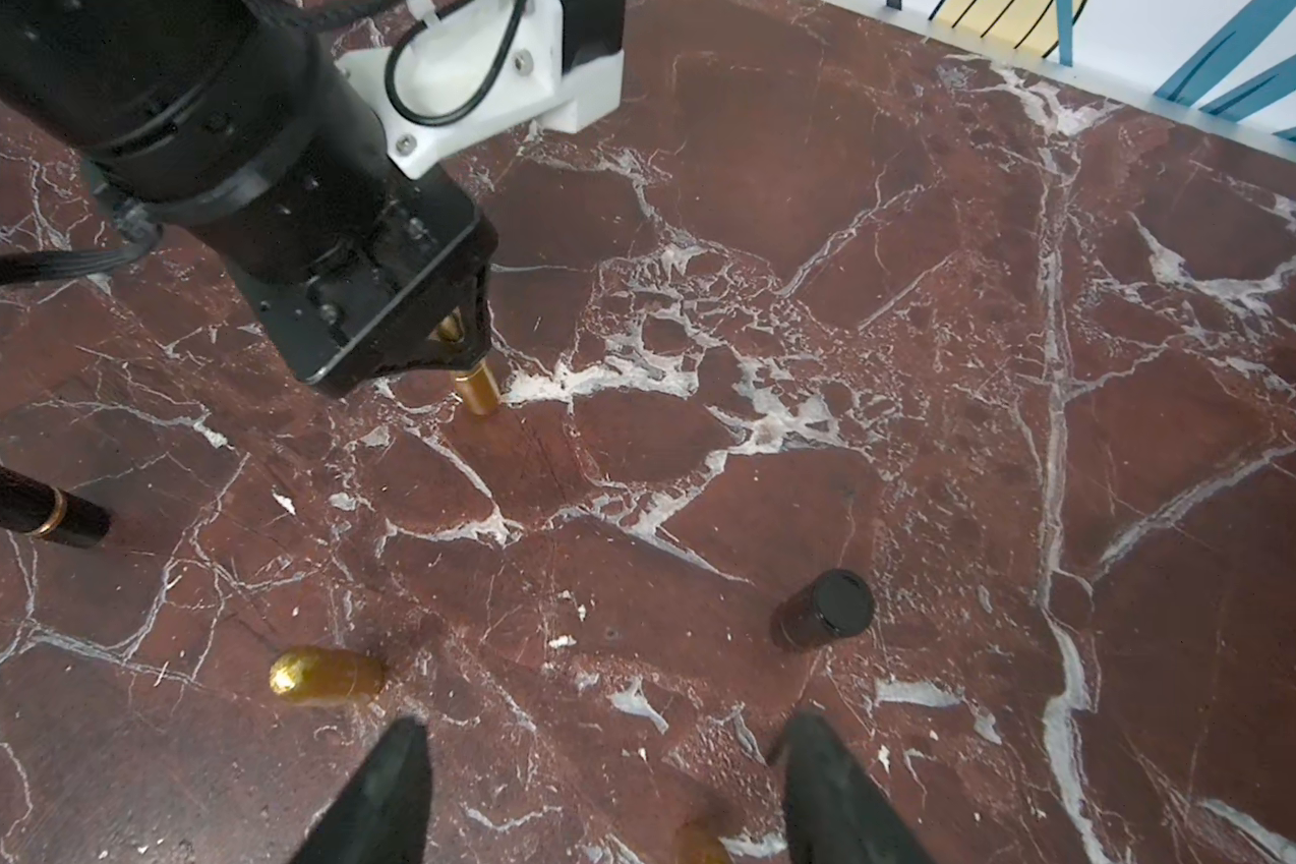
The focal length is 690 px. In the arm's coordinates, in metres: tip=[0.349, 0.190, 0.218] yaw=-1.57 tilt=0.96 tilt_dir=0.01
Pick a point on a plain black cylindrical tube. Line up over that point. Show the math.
Plain black cylindrical tube: at (826, 611)
Going straight down, the gripper lands at: (607, 755)
Offset right in the picture: about 0.070 m
Offset up in the picture: about 0.040 m
Picture right, in the arm's axes = (cos(yaw), sin(yaw)) = (cos(-1.57), sin(-1.57)) = (0.001, -1.000)
Picture up, in the arm's axes = (-sin(yaw), cos(yaw)) = (1.000, 0.001)
Move = offset right * picture right + offset up * picture up = 0.070 * (0.001, -1.000) + 0.040 * (1.000, 0.001) = (0.040, -0.070) m
Goal = tip + move = (0.349, 0.190) + (0.040, -0.070) = (0.389, 0.120) m
Distance to move = sqrt(0.040^2 + (-0.070)^2) = 0.081 m
Lined up before moving (within 0.02 m)? 0.081 >= 0.02, so no
